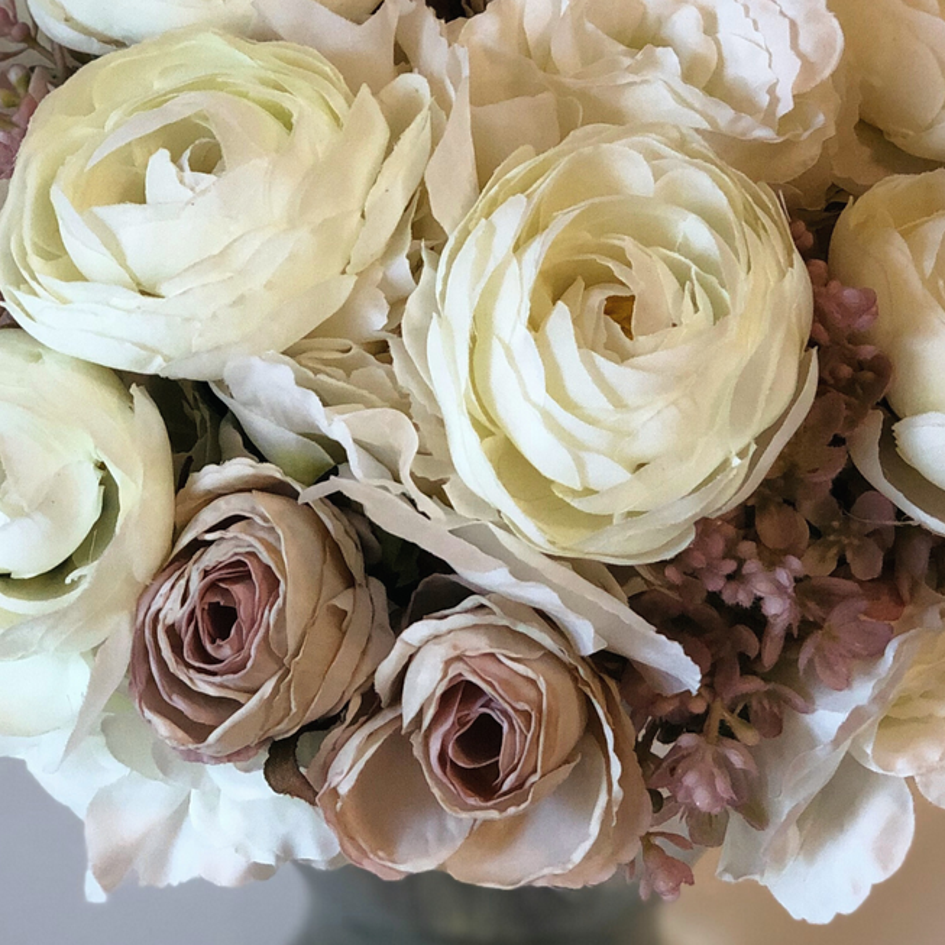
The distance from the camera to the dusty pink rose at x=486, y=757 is 371 mm.
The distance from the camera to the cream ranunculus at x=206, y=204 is 367 mm.
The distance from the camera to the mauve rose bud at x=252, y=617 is 361 mm.
